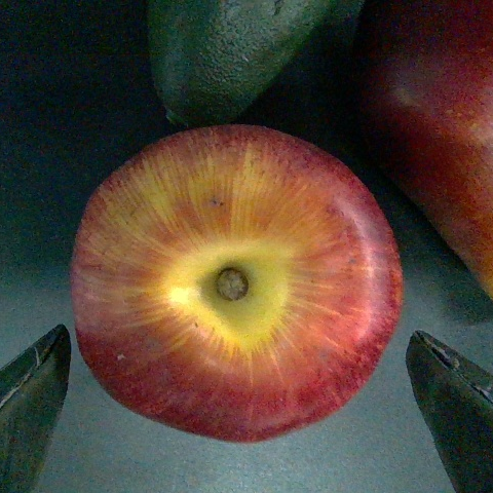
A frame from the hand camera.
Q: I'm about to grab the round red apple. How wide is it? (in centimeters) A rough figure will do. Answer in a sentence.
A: A gripper closing on the round red apple needs an opening of about 7 centimeters.
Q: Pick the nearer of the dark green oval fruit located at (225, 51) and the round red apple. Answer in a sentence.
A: The dark green oval fruit located at (225, 51) and the round red apple differ in depth, and the closer of them is the round red apple.
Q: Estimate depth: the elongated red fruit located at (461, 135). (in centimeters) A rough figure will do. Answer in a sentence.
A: In camera coordinates, the elongated red fruit located at (461, 135) has a depth of 10 centimeters.
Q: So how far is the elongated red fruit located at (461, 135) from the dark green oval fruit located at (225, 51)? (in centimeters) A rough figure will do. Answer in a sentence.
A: The distance from the elongated red fruit located at (461, 135) to the dark green oval fruit located at (225, 51) is 6 centimeters.
